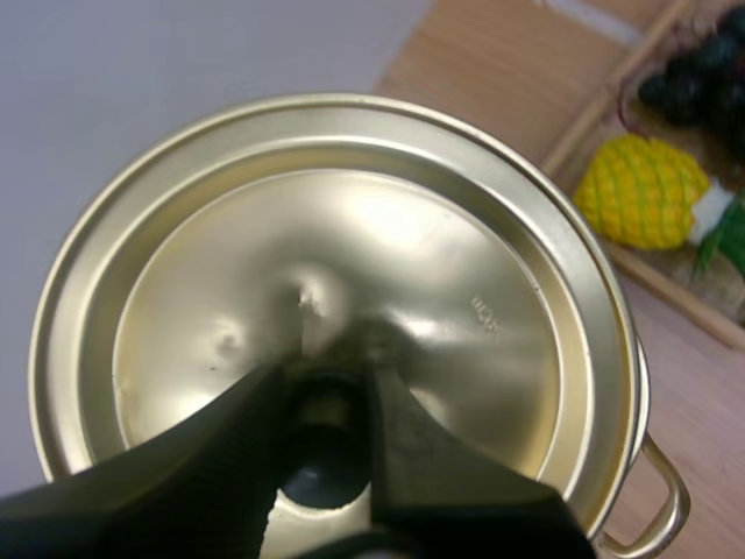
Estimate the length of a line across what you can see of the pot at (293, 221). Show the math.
Physical size ≈ 17.1 cm
Edges: (53, 266), (639, 346)
Size in the image = √((639 - 53)² + (346 - 266)²) = 591 px
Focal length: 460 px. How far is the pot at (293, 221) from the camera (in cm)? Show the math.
Distance = focal length × physical size / size in the image = 460 × 17.1 / 591 = 13.3 cm
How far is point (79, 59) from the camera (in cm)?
44.4
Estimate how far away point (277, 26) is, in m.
0.366
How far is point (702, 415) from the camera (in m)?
0.276
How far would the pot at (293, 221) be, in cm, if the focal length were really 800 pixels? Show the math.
Distance = focal length × physical size / size in the image = 800 × 17.1 / 591 = 23.1 cm
